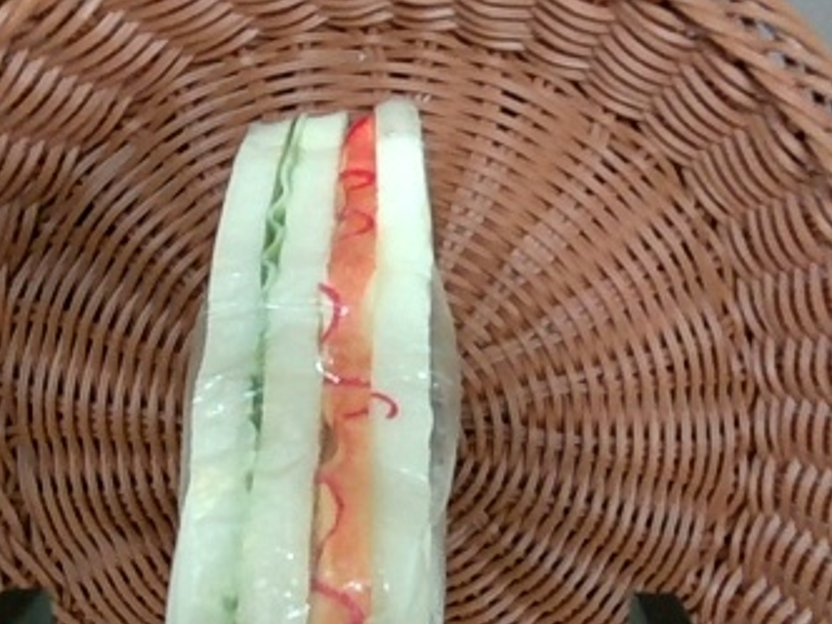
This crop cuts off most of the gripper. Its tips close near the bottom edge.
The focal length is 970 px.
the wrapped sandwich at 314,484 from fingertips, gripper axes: 8 mm left, then 12 mm up, then 25 mm forward
